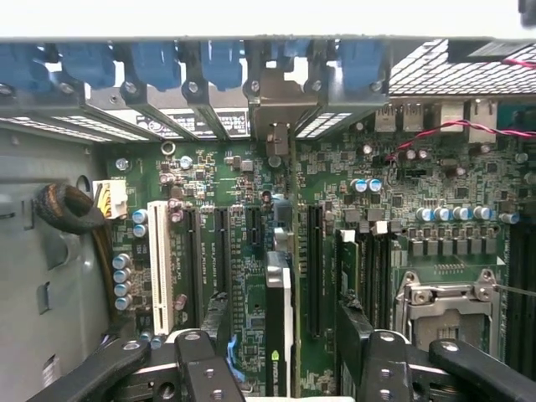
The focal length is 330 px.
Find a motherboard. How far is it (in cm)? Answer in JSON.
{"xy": [389, 225], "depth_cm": 20.8}
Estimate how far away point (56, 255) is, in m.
0.17
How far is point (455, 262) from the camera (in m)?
0.23
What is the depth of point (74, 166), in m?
0.19
